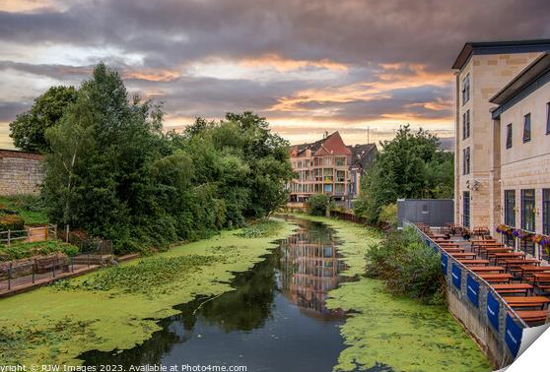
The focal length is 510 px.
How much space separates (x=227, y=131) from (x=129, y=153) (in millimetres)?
27302

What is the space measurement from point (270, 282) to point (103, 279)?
20.8ft

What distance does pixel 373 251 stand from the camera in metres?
20.5

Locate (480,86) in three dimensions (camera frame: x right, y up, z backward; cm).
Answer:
(1022, 498, -2507)

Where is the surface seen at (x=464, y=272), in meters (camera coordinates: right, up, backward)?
(4.59, -2.09, -12.28)

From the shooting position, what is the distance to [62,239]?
77.6 ft

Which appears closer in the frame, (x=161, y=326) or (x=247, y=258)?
(x=161, y=326)

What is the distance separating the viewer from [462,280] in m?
12.5

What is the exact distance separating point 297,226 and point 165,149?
24.4 m

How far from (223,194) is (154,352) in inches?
1383

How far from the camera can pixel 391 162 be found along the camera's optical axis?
41245mm

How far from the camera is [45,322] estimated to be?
518 inches

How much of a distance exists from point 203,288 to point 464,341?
9.50 metres

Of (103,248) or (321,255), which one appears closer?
(103,248)

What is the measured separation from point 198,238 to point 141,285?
1668 cm

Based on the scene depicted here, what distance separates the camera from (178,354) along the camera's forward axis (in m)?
11.3

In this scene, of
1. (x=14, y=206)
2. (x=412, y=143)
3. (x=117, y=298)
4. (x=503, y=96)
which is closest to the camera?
(x=117, y=298)

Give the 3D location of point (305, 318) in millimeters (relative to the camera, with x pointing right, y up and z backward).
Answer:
(859, -3792, -14516)

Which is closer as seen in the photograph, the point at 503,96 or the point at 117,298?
the point at 117,298

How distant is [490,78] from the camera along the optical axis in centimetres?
2499

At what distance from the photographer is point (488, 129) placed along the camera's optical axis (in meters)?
25.4

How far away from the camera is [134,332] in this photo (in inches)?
502

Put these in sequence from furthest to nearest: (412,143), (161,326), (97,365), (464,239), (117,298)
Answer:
(412,143)
(464,239)
(117,298)
(161,326)
(97,365)
